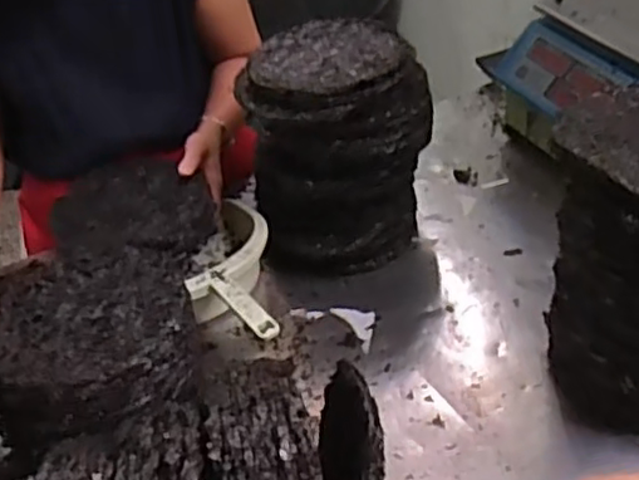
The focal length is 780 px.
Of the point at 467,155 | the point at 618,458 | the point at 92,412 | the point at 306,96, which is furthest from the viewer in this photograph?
the point at 467,155

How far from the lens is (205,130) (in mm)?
1075

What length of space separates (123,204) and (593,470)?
2.025 feet

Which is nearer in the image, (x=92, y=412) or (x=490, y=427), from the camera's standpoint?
(x=92, y=412)

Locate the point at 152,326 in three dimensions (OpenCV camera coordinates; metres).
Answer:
(-0.157, 0.080, 0.736)

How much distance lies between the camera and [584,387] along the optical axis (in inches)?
31.36

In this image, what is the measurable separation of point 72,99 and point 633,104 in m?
0.702

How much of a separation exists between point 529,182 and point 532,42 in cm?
20.0

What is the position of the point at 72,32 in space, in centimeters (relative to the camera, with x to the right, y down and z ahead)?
(-32.1, -27.0, 100.5)

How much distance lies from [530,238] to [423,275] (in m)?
0.154

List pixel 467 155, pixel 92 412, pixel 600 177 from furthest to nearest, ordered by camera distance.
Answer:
pixel 467 155 → pixel 92 412 → pixel 600 177

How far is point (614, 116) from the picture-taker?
712 mm

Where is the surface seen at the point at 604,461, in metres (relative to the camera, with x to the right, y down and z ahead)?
(0.281, 0.218, 0.769)

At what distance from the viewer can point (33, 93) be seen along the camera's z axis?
3.365 ft

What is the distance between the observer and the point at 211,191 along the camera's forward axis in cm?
102.3

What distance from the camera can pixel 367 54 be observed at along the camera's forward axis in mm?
927

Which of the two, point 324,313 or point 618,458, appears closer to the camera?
point 618,458

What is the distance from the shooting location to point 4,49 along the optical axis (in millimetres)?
1005

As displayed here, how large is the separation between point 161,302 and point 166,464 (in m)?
0.198

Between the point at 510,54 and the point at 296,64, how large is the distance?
1.175 ft

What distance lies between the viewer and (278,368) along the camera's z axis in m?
0.671

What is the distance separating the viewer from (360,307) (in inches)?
38.25

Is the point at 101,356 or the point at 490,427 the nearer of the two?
the point at 101,356
